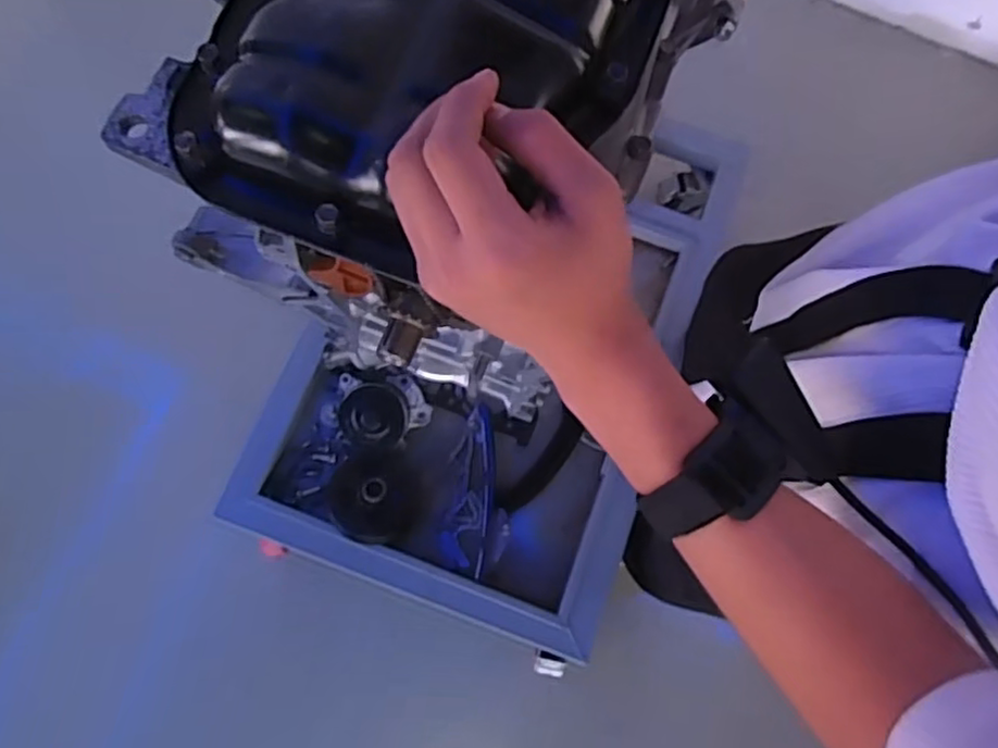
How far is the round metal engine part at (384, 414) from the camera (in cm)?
112.5
